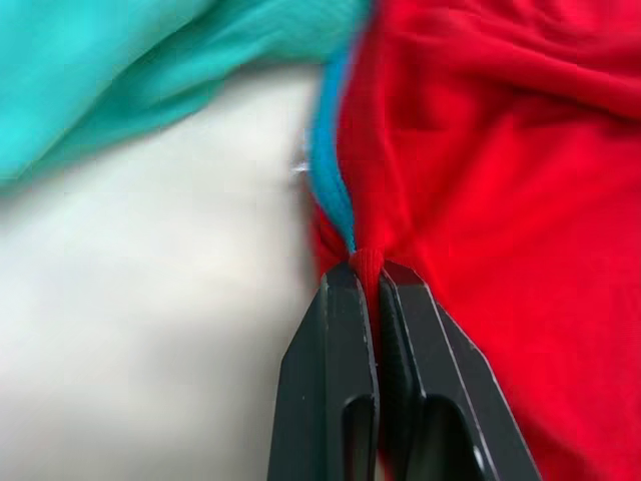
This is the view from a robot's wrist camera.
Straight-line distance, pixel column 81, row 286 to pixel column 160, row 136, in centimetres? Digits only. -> 5.0
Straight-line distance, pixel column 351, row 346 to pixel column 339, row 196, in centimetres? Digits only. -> 5.7
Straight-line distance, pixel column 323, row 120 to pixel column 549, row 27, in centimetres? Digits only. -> 10.6
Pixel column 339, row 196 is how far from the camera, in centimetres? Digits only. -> 11.2
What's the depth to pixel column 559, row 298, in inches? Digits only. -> 4.5
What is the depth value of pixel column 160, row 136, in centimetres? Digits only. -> 12.2
